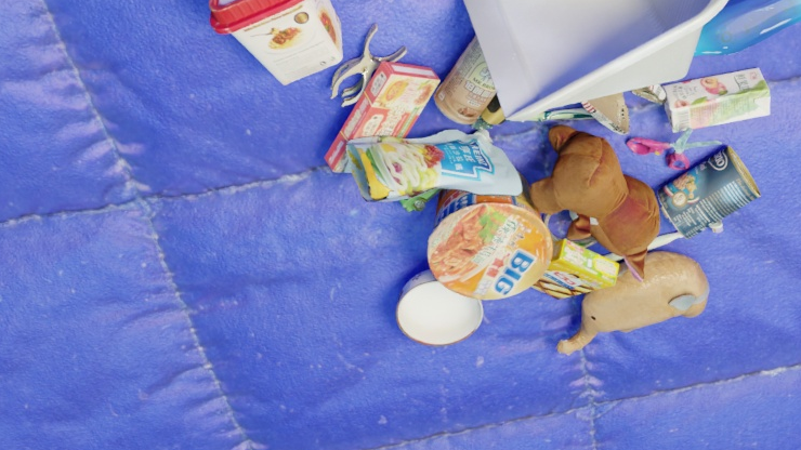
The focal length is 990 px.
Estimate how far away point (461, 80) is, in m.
1.115
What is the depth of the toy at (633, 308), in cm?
134.3
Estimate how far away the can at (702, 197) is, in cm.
126.3
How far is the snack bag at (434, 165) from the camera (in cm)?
114.6
